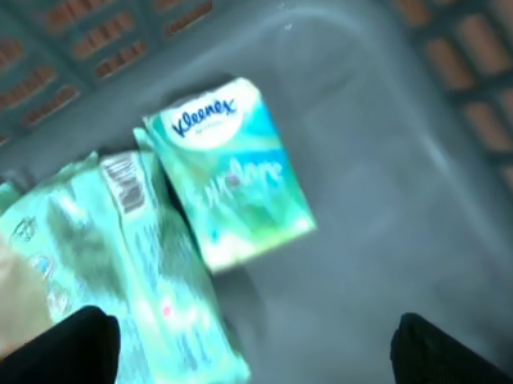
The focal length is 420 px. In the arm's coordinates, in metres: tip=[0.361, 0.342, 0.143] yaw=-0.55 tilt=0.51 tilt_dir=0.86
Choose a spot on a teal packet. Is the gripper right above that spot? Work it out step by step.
Teal packet: pixel (212, 136)
Spot straight below the gripper: (232, 272)
Gap right in the picture ≈ -0.009 m
Gap up in the picture ≈ 0.058 m
Picture right, in the arm's axes = (cos(yaw), sin(yaw)) = (cos(-0.55), sin(-0.55)) = (0.853, -0.523)
Picture up, in the arm's axes = (-sin(yaw), cos(yaw)) = (0.523, 0.853)
Move = gap right * picture right + gap up * picture up = -0.009 * (0.853, -0.523) + 0.058 * (0.523, 0.853) = (0.023, 0.054) m
New position = tip + move = (0.361, 0.342) + (0.023, 0.054) = (0.384, 0.396) m
Distance to move = sqrt(0.023^2 + 0.054^2) = 0.059 m
Lined up (within 0.02 m)? 0.059 >= 0.02, so no
